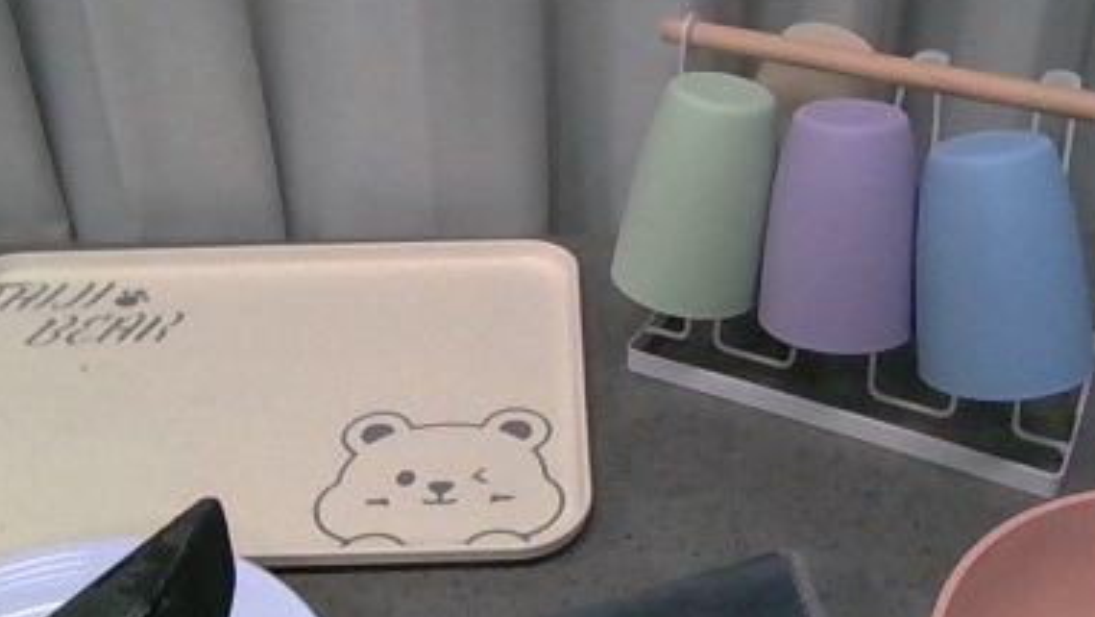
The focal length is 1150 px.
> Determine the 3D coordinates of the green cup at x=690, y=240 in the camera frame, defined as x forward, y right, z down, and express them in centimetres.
57.0, 5.1, -1.5
